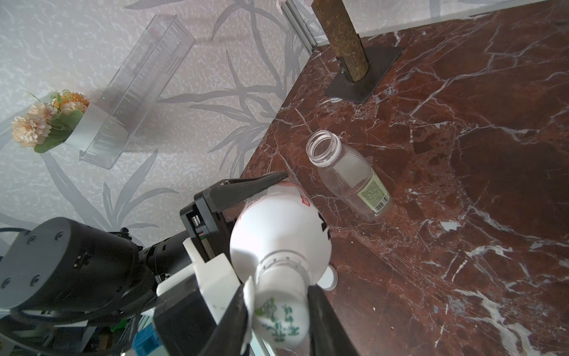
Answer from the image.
Suppose the gripper picks items starting from the bottom of the frame and working up. Which of the white bottle located at (279, 244) or the white cap located at (281, 319) does it pick second?
A. the white cap B. the white bottle
Answer: B
If the white bottle located at (279, 244) and the white cap located at (281, 319) were lined up directly in front of the lens without changing how far each is from it, which would stay fully visible, the white cap located at (281, 319) or the white bottle located at (279, 244)?
A. the white cap B. the white bottle
Answer: A
Dragging both straight at the camera, does the white bottle located at (279, 244) reach it before the white cap located at (281, 319)?
A. yes B. no
Answer: B
